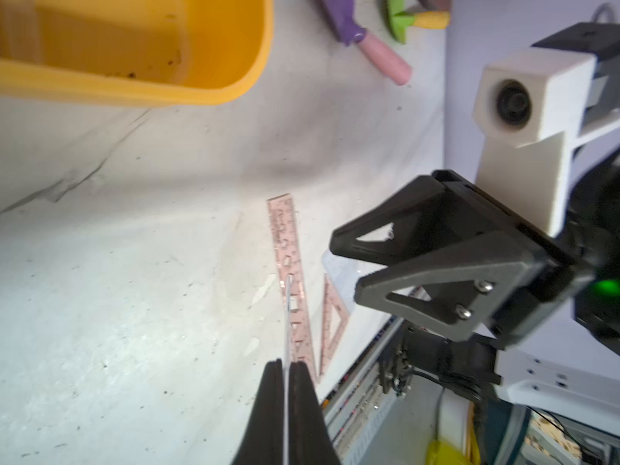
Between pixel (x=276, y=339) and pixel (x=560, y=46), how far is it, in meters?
0.254
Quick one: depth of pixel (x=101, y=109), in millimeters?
130
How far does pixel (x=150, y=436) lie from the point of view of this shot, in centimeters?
16.4
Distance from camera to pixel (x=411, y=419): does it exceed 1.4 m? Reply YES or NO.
NO
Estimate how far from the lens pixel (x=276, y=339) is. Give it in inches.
9.8
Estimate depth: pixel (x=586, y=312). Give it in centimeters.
21.3
